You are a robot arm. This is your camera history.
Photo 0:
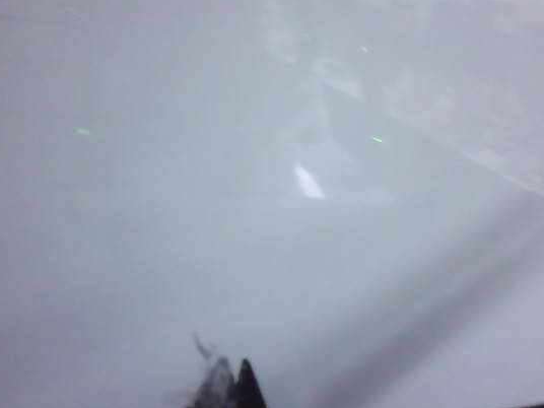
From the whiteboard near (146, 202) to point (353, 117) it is 18.1 cm.
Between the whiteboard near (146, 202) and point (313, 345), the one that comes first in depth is the whiteboard near (146, 202).
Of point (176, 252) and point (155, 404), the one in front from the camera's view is point (176, 252).
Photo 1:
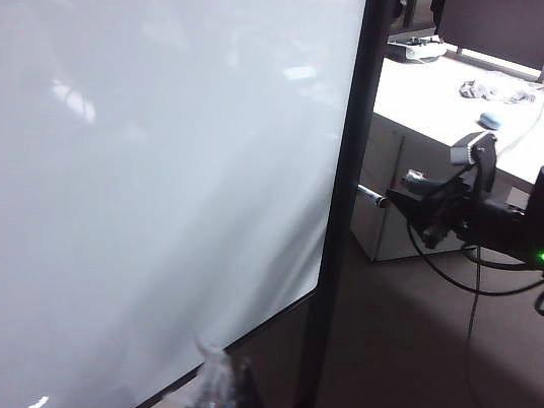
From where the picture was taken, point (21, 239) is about 35.4 cm away.
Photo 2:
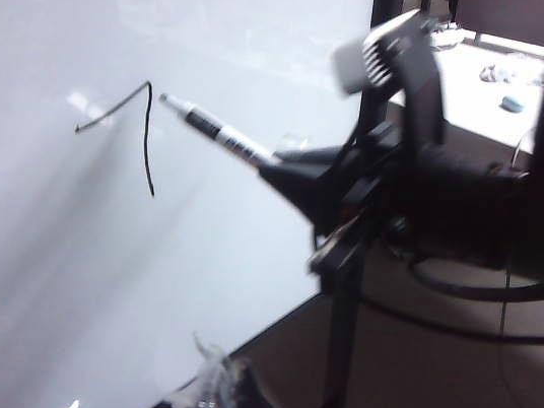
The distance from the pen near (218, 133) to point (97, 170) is 11.4 cm.
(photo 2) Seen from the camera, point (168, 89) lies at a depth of 38.0 cm.
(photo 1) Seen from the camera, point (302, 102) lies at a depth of 50.9 cm.
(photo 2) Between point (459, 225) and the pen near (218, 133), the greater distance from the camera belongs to the pen near (218, 133).
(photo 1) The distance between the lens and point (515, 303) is 169.3 cm.
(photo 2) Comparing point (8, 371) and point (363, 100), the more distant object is point (363, 100).
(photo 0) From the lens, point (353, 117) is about 37.7 cm away.
